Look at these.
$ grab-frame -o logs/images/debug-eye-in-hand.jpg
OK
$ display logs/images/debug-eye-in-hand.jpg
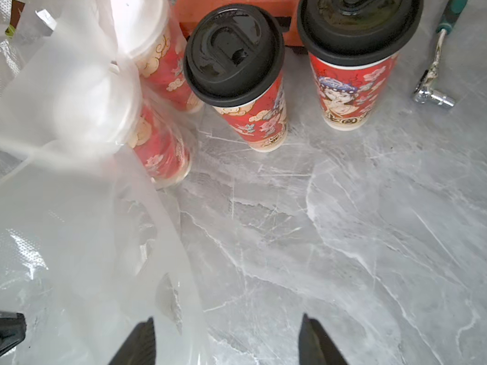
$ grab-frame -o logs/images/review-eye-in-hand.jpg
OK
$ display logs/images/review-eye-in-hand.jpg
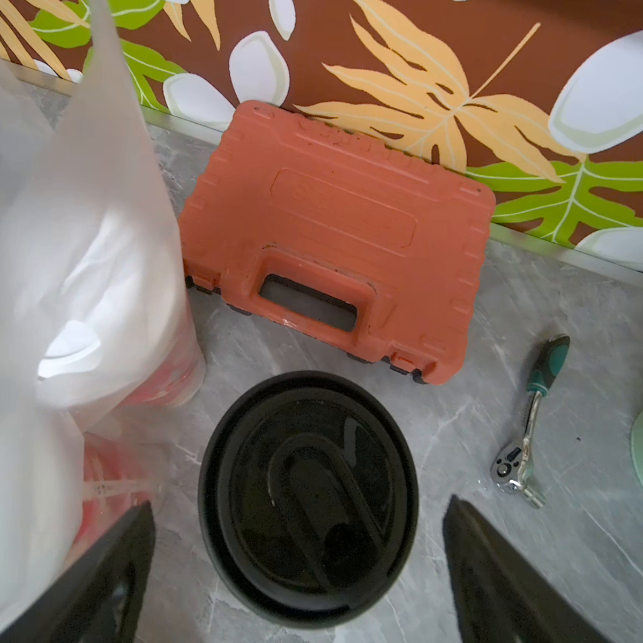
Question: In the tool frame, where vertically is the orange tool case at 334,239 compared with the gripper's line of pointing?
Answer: 0.7 cm up

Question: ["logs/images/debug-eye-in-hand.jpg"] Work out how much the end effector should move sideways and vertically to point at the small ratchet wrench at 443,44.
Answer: 27.0 cm right and 3.9 cm up

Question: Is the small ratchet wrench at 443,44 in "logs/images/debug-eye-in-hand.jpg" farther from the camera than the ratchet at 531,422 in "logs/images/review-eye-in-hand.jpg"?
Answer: yes

